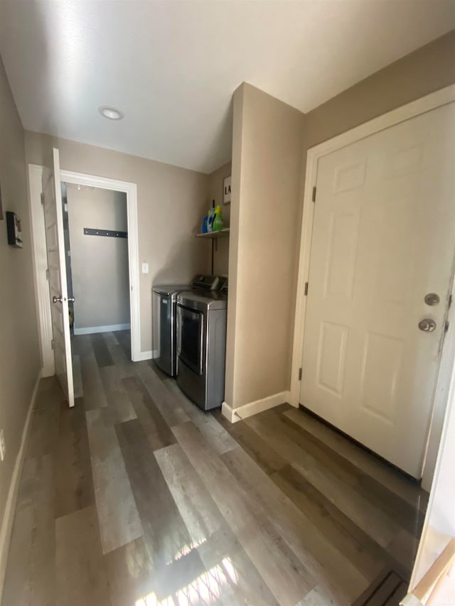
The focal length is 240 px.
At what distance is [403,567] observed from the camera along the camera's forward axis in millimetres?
1004

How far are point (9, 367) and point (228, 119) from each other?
2.35m

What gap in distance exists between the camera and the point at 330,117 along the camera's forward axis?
1730 millimetres

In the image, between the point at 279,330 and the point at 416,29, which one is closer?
the point at 416,29

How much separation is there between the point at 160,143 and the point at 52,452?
2722 millimetres

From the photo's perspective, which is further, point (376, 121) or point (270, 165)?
point (270, 165)

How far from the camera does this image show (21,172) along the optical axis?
202 cm

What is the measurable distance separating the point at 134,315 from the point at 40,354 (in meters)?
0.99

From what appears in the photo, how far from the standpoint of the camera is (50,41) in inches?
51.9

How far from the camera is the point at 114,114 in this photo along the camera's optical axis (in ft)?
6.36

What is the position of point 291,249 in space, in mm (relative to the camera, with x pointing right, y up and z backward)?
(542, 455, -2014)

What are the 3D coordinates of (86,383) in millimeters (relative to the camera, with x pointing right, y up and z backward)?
(-1416, -806, -2400)

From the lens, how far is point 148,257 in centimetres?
287

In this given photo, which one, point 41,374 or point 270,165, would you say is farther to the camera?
point 41,374

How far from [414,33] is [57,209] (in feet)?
7.74

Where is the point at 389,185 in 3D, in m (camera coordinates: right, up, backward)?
(0.98, 0.71, -1.44)

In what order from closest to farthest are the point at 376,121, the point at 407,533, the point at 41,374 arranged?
the point at 407,533
the point at 376,121
the point at 41,374

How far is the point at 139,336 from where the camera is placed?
9.64 ft

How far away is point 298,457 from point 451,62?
235cm

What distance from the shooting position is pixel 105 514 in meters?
1.16

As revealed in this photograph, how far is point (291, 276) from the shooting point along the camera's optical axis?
2064mm

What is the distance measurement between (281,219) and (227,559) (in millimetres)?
2009

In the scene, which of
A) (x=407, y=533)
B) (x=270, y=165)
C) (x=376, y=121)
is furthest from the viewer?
(x=270, y=165)
